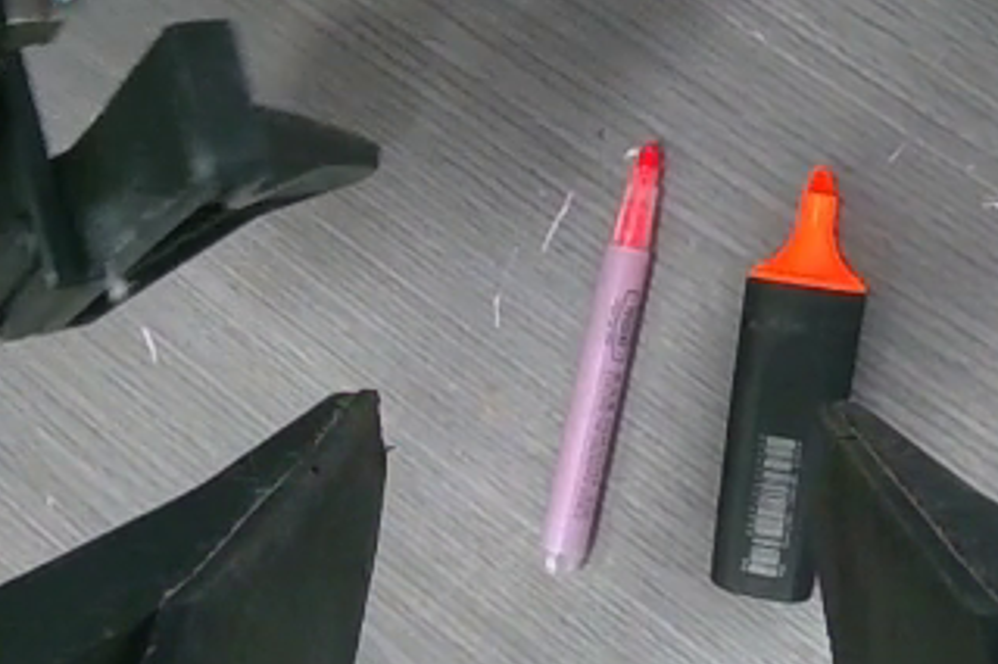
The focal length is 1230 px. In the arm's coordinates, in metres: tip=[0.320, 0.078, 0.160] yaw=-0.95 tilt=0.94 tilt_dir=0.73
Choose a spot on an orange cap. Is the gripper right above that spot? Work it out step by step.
Orange cap: at (809, 263)
Where the gripper would land: (693, 388)
Error right in the image ~ 0.028 m
Error up in the image ~ 0.029 m
Image right, in the arm's axes = (cos(yaw), sin(yaw)) = (cos(-0.95), sin(-0.95)) = (0.582, -0.813)
Image up, in the arm's axes = (-sin(yaw), cos(yaw)) = (0.813, 0.582)
Move = error right * image right + error up * image up = 0.028 * (0.582, -0.813) + 0.029 * (0.813, 0.582) = (0.040, -0.006) m
Target = tip + move = (0.320, 0.078) + (0.040, -0.006) = (0.360, 0.072) m
Length of the move = sqrt(0.040**2 + (-0.006)**2) = 0.040 m
Lined up (within 0.02 m)? 0.040 >= 0.02, so no
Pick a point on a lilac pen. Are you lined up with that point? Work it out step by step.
Lilac pen: at (631, 257)
Where the gripper would land: (693, 388)
Error right in the image ~ -0.013 m
Error up in the image ~ 0.032 m
Image right, in the arm's axes = (cos(yaw), sin(yaw)) = (cos(-0.95), sin(-0.95)) = (0.582, -0.813)
Image up, in the arm's axes = (-sin(yaw), cos(yaw)) = (0.813, 0.582)
Move = error right * image right + error up * image up = -0.013 * (0.582, -0.813) + 0.032 * (0.813, 0.582) = (0.018, 0.029) m
Target = tip + move = (0.320, 0.078) + (0.018, 0.029) = (0.338, 0.107) m
Length of the move = sqrt(0.018**2 + 0.029**2) = 0.034 m
Lined up (within 0.02 m)? 0.034 >= 0.02, so no
